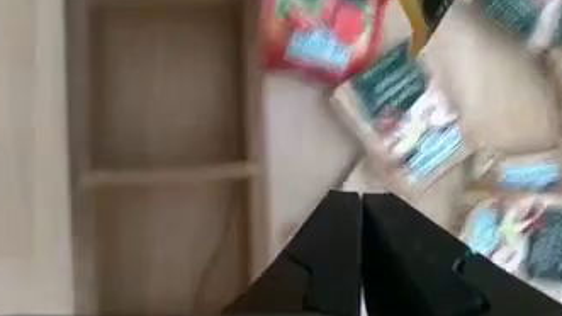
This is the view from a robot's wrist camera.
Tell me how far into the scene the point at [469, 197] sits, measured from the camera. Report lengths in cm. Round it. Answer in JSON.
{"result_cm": 30}
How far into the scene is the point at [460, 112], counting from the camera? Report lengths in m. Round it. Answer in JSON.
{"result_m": 0.30}
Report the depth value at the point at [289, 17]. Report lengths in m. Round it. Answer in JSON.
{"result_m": 0.28}
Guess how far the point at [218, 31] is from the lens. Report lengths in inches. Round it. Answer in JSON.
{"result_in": 11}
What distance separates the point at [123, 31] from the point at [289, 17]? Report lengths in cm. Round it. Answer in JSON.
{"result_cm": 8}
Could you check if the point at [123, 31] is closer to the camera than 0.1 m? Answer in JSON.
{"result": false}
